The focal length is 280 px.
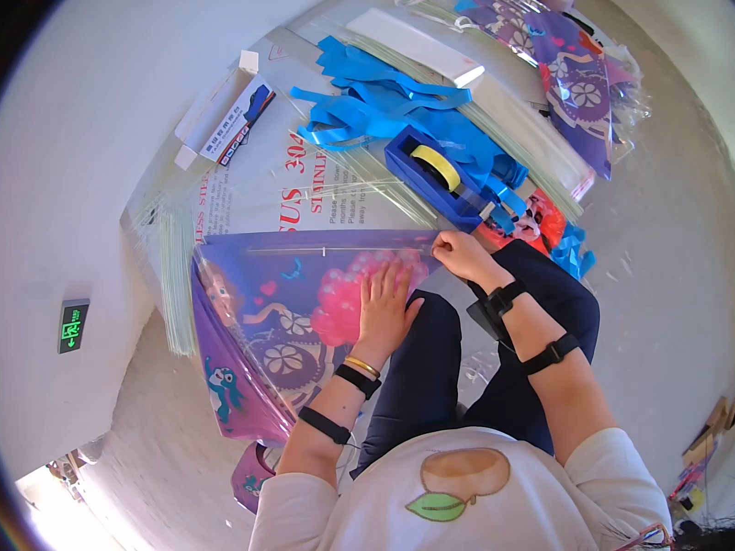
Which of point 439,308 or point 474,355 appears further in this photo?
point 474,355

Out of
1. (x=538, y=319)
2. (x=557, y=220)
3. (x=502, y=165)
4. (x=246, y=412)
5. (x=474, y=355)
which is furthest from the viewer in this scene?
(x=474, y=355)

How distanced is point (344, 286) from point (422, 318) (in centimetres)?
15.9

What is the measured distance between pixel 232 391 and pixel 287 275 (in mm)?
319

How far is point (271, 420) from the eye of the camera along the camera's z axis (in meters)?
0.572

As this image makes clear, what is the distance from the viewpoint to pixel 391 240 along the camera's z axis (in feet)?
1.735

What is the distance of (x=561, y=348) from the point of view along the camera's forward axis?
0.281m

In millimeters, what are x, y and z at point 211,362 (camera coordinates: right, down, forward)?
(-375, 202, 578)

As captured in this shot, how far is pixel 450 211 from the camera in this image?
45.3cm

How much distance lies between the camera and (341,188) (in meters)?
0.535

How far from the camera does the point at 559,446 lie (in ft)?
0.750

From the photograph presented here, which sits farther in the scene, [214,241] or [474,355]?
[474,355]

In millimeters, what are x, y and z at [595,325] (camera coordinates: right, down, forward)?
(366, 81, 343)

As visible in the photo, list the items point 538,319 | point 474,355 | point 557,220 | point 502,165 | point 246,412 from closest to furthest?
point 538,319
point 502,165
point 246,412
point 557,220
point 474,355

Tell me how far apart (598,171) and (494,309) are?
0.443m

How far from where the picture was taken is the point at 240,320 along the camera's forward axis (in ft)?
1.836

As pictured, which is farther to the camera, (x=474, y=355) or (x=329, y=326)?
(x=474, y=355)

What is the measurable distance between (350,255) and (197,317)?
1.329 feet

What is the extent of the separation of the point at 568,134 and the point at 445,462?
0.647 metres

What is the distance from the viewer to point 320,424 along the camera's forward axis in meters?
0.362

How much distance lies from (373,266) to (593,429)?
44.5 cm

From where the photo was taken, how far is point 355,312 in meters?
0.538

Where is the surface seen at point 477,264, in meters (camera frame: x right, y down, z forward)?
(0.155, -0.016, 0.378)
